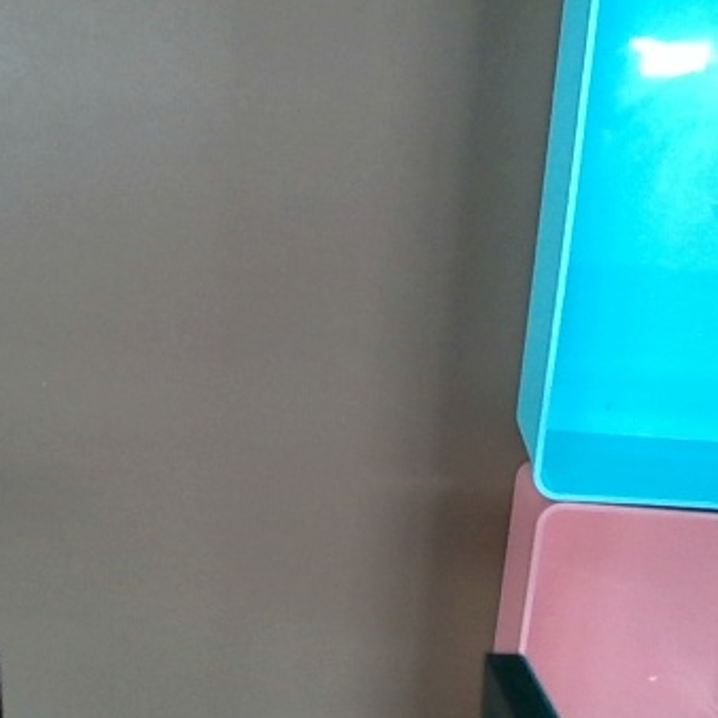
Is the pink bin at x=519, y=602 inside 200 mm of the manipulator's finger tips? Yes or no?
no

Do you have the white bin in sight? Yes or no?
no

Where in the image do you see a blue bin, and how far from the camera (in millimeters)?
x=587, y=71, 401 mm

